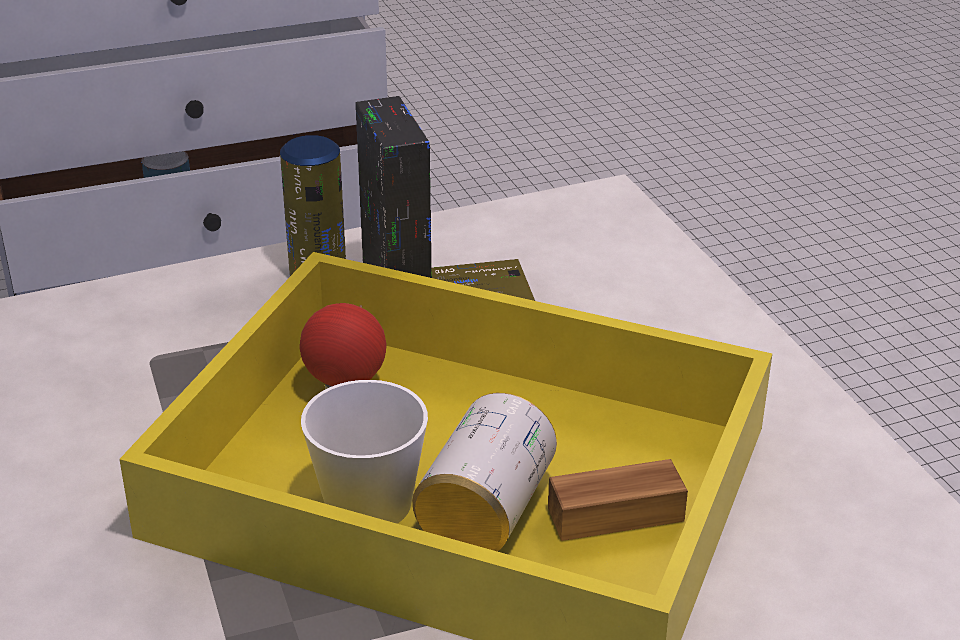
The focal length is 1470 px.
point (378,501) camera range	1.06 m
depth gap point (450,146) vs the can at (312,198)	1.71 m
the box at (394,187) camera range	1.21 m
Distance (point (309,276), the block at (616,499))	0.34 m
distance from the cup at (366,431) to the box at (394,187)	0.22 m
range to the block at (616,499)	1.07 m
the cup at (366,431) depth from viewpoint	1.11 m
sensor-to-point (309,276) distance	1.24 m
